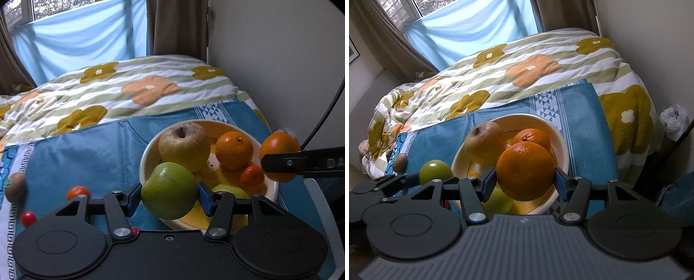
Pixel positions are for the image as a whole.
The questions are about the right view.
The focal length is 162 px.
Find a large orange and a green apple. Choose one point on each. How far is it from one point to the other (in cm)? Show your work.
Large orange: at (525, 170), depth ≈ 12.1 cm
Green apple: at (435, 171), depth ≈ 18.8 cm
Gap in the image plane ≈ 12.1 cm
Depth gap = 18.8 - 12.1 = 6.7 cm
Straight-line distance = √(gap in the image plane² + depth gap²) = √(12.1² + 6.7²) = 13.8 cm
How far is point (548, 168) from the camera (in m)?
0.124
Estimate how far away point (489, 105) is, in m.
0.717
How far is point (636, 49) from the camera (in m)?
0.665
